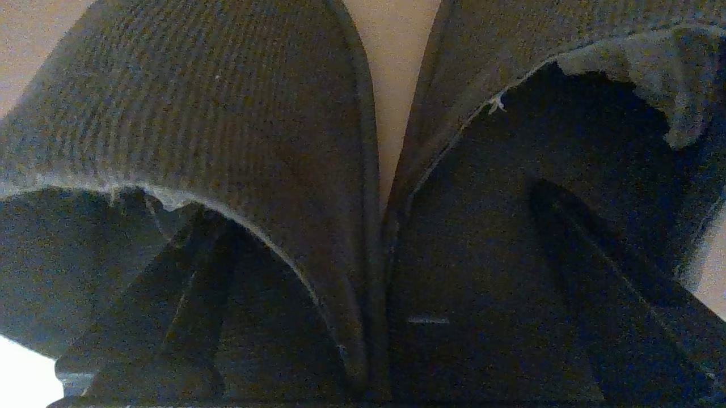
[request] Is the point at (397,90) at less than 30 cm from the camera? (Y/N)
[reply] Y
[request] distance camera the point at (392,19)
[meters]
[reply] 0.149
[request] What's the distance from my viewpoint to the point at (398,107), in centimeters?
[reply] 14.6
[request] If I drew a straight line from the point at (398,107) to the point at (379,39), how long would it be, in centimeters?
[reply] 3.0
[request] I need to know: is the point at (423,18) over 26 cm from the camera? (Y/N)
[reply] N
